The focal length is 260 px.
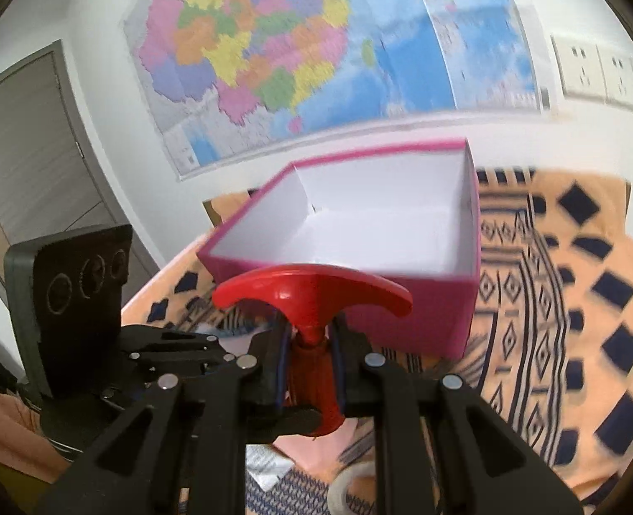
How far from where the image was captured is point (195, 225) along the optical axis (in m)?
0.855

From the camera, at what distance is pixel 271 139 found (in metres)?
0.463

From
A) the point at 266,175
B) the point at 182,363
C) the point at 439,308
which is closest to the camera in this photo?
the point at 182,363

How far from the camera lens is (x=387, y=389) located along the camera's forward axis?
2.61 inches

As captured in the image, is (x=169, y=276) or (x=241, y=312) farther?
(x=169, y=276)

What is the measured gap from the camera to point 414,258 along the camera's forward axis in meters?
0.298

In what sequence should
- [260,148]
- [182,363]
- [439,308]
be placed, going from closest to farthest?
[182,363] < [439,308] < [260,148]

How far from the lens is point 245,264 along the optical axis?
232 millimetres

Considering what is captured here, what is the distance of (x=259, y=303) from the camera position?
29.6 centimetres

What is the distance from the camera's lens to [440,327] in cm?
16.7

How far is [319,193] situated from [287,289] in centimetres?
36.6

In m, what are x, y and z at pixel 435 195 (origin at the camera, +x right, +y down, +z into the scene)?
(0.174, -0.089, 0.342)

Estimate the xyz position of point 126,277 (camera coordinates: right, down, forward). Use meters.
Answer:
(-0.119, 0.014, 0.129)

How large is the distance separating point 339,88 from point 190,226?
769 mm

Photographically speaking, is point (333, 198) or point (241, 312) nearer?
point (241, 312)

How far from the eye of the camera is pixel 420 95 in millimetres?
288

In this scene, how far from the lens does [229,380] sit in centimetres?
6.9

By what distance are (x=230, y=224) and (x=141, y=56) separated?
67.6cm

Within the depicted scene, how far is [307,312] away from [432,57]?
0.355 meters

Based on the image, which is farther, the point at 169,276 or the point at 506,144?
the point at 169,276

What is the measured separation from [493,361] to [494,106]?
12.26 inches

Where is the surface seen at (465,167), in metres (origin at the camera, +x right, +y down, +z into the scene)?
(0.200, -0.118, 0.287)

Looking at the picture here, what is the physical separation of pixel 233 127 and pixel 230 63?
5.77 inches
